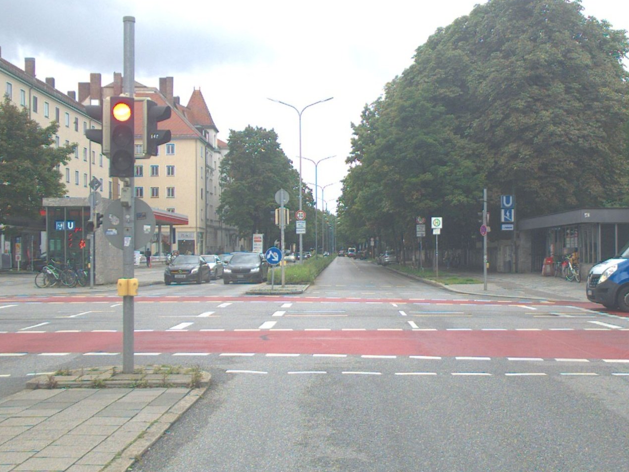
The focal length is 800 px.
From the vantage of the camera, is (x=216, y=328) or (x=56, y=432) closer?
(x=56, y=432)

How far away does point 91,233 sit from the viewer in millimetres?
34900

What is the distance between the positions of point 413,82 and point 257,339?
136ft

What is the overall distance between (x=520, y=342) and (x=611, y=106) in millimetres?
37368

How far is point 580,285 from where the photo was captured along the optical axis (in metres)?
32.2

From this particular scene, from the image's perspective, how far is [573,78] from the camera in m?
50.1

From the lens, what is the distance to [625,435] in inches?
261

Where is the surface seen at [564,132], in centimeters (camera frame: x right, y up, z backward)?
(1387, 548, -4397)

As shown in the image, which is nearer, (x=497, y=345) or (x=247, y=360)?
(x=247, y=360)

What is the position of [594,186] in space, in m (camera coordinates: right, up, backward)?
(16.50, 2.80, -46.59)

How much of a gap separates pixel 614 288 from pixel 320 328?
920 cm

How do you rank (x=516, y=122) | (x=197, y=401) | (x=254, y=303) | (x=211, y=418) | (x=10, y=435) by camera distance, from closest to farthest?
(x=10, y=435) → (x=211, y=418) → (x=197, y=401) → (x=254, y=303) → (x=516, y=122)

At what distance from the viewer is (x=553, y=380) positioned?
31.0ft

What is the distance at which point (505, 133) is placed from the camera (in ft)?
154

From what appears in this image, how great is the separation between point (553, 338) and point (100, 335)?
328 inches

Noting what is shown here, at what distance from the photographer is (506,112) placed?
1819 inches

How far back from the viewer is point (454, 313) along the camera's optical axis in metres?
20.0

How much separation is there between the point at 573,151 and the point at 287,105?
17.6m

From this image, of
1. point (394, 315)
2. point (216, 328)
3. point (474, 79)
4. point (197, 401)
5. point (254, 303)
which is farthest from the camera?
point (474, 79)

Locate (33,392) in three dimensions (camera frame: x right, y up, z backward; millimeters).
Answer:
(-2960, -1571, -8667)

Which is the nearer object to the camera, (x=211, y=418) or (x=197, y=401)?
(x=211, y=418)

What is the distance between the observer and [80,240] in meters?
37.1

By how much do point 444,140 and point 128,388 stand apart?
142 ft
